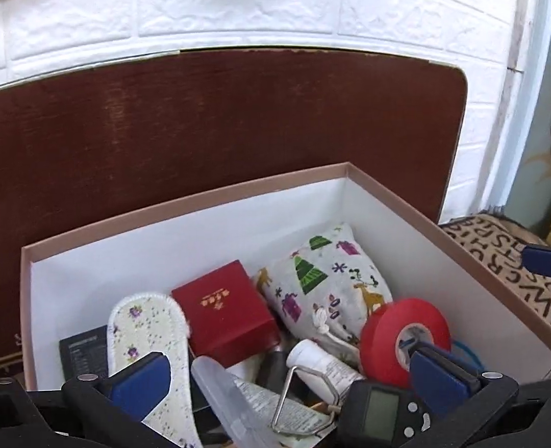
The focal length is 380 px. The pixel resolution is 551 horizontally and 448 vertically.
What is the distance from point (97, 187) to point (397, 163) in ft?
1.063

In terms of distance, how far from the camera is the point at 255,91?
30.0cm

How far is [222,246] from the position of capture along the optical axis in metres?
0.339

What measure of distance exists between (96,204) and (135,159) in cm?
4.7

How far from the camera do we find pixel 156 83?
0.257 metres

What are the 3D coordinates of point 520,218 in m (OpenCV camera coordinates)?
(0.636, -0.031, 0.848)

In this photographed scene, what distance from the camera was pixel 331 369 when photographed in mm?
255

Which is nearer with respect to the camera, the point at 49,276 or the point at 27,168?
the point at 27,168

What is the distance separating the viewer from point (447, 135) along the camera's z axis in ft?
1.490

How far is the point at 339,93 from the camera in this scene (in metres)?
0.342

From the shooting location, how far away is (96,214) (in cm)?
27.8

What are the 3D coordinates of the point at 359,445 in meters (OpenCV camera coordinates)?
(0.050, 0.132, 0.196)

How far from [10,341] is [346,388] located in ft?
0.976

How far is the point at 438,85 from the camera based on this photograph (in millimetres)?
402

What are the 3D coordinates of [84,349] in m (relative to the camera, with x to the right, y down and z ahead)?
(-0.151, 0.094, 0.261)

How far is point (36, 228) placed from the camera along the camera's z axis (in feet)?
0.834

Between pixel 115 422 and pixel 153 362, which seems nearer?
pixel 115 422

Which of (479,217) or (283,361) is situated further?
(479,217)

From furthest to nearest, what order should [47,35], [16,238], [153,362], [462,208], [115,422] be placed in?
1. [462,208]
2. [16,238]
3. [47,35]
4. [153,362]
5. [115,422]

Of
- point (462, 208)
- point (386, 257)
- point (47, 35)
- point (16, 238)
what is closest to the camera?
point (47, 35)

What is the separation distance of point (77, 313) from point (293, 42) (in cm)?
30.9

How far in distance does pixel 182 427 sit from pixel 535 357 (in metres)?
0.246

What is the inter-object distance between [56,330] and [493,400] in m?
0.300
